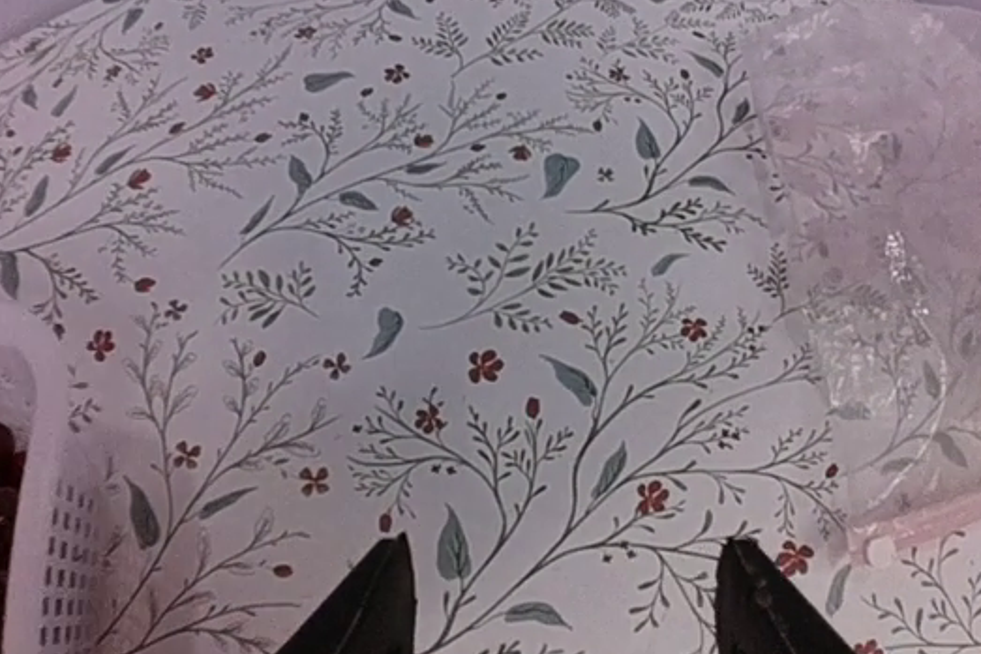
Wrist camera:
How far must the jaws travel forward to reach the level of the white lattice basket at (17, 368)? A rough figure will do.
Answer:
6 cm in the pointing direction.
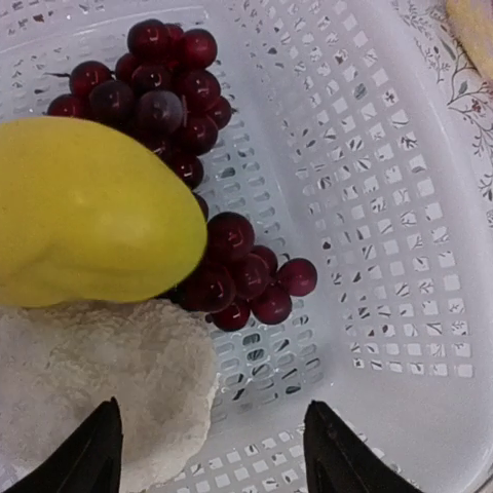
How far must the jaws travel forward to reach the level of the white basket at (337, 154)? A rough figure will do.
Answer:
11 cm in the pointing direction.
